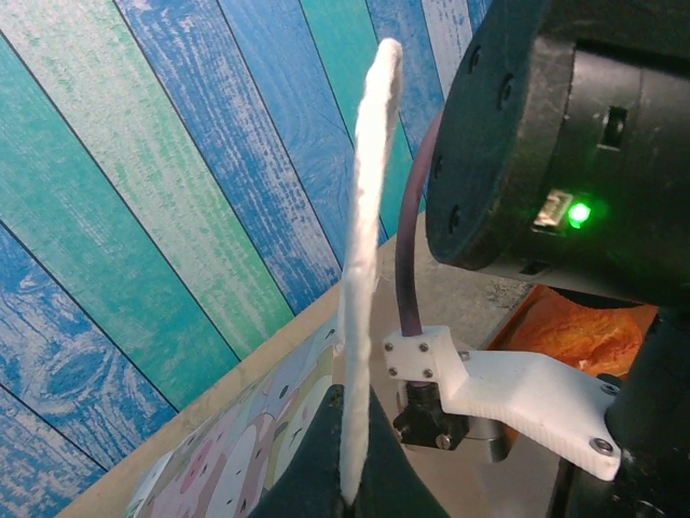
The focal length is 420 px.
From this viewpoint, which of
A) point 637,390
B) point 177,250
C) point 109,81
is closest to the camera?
point 637,390

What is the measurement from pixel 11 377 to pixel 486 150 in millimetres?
498

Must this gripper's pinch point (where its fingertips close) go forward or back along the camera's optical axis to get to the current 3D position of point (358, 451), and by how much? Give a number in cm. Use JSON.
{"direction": "back", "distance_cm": 3.1}

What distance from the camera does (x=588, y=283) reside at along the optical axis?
0.270 ft

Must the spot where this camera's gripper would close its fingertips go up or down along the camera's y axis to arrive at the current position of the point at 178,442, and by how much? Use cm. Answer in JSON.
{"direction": "down", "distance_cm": 17.0}

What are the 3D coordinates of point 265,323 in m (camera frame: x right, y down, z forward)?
(-0.109, 0.085, 0.565)

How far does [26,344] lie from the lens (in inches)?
16.03

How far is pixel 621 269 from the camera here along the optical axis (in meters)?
0.076

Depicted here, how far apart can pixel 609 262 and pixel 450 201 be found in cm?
3.6

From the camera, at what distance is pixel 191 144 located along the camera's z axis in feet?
1.492

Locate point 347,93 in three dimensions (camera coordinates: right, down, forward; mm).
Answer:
(1, -219, 555)

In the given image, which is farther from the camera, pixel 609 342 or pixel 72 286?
pixel 72 286

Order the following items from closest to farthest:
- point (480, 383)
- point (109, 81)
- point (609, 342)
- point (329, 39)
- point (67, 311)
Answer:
point (480, 383) < point (609, 342) < point (109, 81) < point (67, 311) < point (329, 39)

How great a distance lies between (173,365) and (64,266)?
166mm

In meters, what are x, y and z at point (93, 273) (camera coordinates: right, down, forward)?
(-0.260, 0.014, 0.428)

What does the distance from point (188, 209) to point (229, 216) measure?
4.8 centimetres

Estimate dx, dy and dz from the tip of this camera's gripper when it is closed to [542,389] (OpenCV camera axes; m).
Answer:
(0.066, 0.011, 0.046)

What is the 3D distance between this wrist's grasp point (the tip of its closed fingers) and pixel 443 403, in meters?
0.063

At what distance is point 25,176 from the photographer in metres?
0.376

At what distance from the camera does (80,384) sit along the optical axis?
0.445 m

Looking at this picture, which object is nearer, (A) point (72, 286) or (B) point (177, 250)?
(A) point (72, 286)

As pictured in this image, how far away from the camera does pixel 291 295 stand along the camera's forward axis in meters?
0.578

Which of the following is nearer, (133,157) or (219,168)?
(133,157)

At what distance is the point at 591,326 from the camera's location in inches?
13.99

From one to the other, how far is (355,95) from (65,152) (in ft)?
1.135

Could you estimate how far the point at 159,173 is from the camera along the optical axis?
44.2cm

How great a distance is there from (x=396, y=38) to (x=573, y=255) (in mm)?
587
